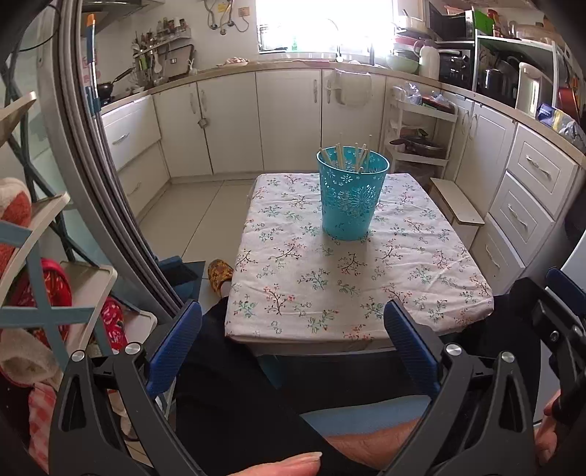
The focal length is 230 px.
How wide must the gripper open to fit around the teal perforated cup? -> 4.6 in.
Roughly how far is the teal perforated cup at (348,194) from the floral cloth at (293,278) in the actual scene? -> 6.8 in.
